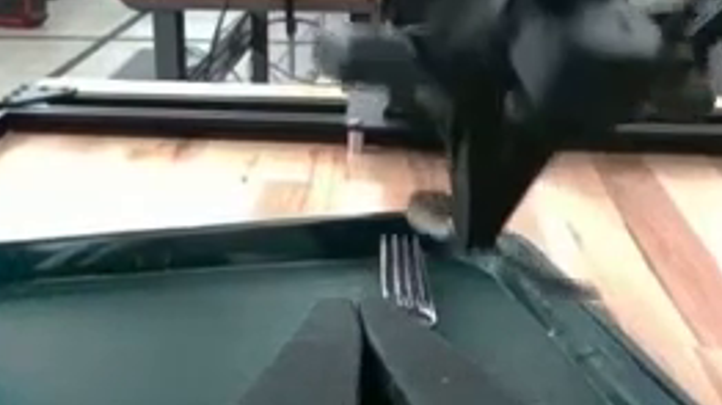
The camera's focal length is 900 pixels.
the point at <276, 315> distance from viewpoint (centimeters): 47
the point at <59, 315>-to-point at <373, 141> depth gap (centimeters): 27
the point at <84, 97> or the point at <108, 191> in front: point at <108, 191>
measured depth of the point at <348, 381> (centimeters): 8
